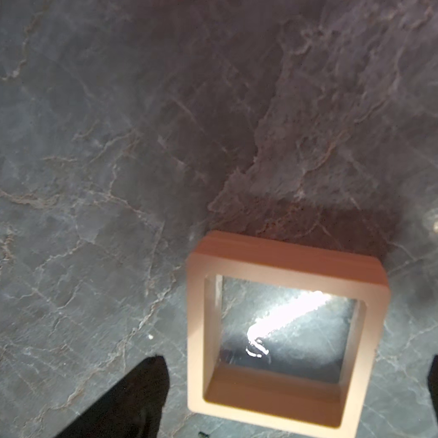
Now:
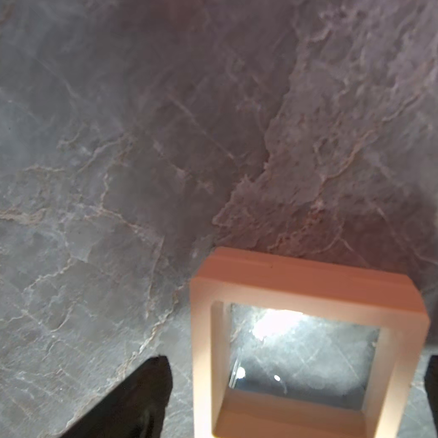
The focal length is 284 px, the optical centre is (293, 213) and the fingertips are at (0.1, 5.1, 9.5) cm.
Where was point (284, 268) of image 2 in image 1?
[269, 247]
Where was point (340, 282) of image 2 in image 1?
[317, 260]
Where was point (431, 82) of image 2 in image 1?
[394, 91]
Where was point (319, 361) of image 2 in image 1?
[300, 336]
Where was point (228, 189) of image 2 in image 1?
[222, 179]
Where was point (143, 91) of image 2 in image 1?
[150, 92]
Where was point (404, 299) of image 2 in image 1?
[372, 274]
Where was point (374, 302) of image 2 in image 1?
[346, 276]
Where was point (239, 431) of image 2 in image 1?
[227, 397]
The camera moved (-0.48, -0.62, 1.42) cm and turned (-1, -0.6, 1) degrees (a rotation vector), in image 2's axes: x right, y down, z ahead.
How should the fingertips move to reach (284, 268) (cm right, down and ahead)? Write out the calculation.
Same point in image 1: (269, 247)
Lens distortion: small
Without the rotation = (269, 247) rotated by (1, 0.6, -1) degrees = (273, 242)
Parallax in y = 242 − 268 = -26 px
Pixels from centre = 242 − 213 = 29 px
Depth = (focal length × move down − pixels from centre × move ahead) / parallax = (284 × (-0.62) − 29 × 1.42) / (-26) = (-176.08 − 41.18) / (-26) = -217.26 / (-26) = 8.4 cm
Right of the camera = (x − centre x) × depth / focal length = (284 − 293) × 8.4 / 284 = -0.3 cm
Down from the camera = (y − centre y) × depth / focal length = (268 − 213) × 8.4 / 284 = 1.6 cm
Offset = (right, down, depth) − fingertips = (-0.3, 1.6, 8.4) − (0.1, 5.1, 9.5) = (-0.4, -3.5, -1.1) cm
Is that point where the fingertips would close? no
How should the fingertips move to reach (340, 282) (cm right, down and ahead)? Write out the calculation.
Same point in image 1: (317, 260)
Lens distortion: small
Without the rotation = (317, 260) rotated by (1, 0.6, -1) degrees = (321, 255)
Parallax in y = 255 − 282 = -27 px
Pixels from centre = 255 − 213 = 42 px
Depth = (focal length × move down − pixels from centre × move ahead) / parallax = (284 × (-0.62) − 42 × 1.42) / (-27) = (-176.08 − 59.64) / (-27) = -235.72 / (-27) = 8.7 cm
Right of the camera = (x − centre x) × depth / focal length = (340 − 293) × 8.7 / 284 = 1.4 cm
Down from the camera = (y − centre y) × depth / focal length = (282 − 213) × 8.7 / 284 = 2.1 cm
Offset = (right, down, depth) − fingertips = (1.4, 2.1, 8.7) − (0.1, 5.1, 9.5) = (1.3, -3.0, -0.8) cm
Is that point where the fingertips would close? no
